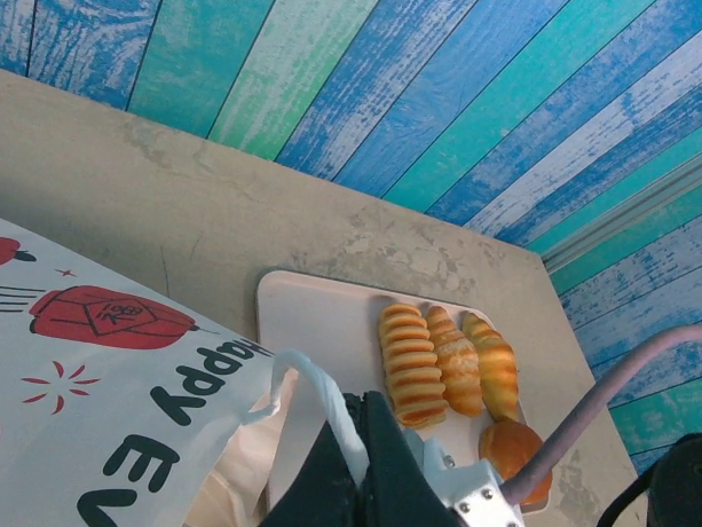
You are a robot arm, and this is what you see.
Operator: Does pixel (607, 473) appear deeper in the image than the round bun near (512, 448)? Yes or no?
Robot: Yes.
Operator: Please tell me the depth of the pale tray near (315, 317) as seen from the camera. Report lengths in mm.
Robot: 495 mm.
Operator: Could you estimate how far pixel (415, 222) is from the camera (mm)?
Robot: 718 mm.
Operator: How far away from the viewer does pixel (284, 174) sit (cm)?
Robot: 59.7 cm.
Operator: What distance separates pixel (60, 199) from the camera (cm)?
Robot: 40.2 cm.
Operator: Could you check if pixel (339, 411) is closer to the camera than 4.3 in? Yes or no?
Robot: Yes.
